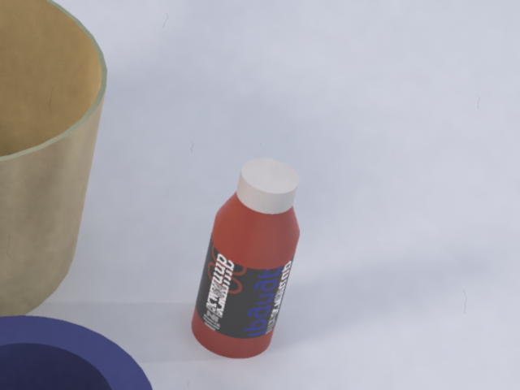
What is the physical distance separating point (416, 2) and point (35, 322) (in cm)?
55.9

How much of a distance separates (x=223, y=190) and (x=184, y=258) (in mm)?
76

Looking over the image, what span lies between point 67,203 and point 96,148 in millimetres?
159

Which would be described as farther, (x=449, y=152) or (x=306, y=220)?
(x=449, y=152)

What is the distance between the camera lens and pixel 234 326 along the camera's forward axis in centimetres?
74.2

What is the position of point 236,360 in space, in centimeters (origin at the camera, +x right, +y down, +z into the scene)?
(-1.3, 8.9, 75.5)

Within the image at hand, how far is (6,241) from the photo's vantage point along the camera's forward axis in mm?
701

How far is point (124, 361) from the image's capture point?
66.8 cm

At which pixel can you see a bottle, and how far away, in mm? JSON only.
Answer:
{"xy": [248, 262], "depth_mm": 717}

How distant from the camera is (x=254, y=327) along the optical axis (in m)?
0.74

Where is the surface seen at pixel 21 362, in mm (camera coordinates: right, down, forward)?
(-115, 81, 673)

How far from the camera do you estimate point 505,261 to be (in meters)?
0.88

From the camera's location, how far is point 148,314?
0.77m

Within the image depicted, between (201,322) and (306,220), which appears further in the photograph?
(306,220)

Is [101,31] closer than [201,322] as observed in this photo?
No

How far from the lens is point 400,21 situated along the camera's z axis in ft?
3.62

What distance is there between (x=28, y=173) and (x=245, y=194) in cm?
10.9

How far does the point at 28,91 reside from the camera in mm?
828
